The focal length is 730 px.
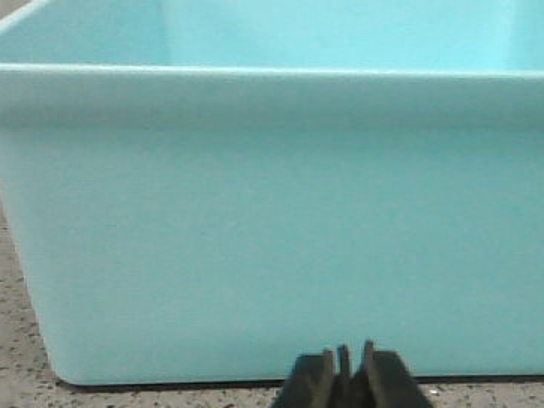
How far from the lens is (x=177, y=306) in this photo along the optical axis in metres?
0.213

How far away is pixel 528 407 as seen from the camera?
0.708 feet

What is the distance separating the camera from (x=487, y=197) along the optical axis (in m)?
0.193

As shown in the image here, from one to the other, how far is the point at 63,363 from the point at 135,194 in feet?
0.209

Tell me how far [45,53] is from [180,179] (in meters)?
0.084

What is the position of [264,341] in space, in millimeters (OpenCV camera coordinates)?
(-2, 41, 219)

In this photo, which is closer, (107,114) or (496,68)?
(107,114)

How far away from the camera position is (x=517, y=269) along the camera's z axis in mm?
204

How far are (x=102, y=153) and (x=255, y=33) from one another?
1.007ft

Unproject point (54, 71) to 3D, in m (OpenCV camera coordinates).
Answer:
(-0.050, -0.031, 0.179)

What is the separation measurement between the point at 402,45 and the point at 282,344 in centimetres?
30.9

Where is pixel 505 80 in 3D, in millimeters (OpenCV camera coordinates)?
(57, -30, 176)

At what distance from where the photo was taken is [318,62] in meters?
0.485

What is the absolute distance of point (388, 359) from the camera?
115 mm

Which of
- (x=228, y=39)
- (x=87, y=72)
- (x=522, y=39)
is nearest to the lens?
(x=87, y=72)

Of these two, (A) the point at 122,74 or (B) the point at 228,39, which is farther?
(B) the point at 228,39

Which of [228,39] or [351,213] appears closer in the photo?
[351,213]

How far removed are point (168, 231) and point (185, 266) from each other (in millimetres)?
12

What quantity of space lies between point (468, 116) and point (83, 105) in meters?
0.094

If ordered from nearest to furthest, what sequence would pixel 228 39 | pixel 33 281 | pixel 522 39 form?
pixel 33 281 → pixel 522 39 → pixel 228 39

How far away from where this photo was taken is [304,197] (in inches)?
7.66

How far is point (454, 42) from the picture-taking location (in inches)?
18.80

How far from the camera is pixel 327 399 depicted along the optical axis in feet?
0.333
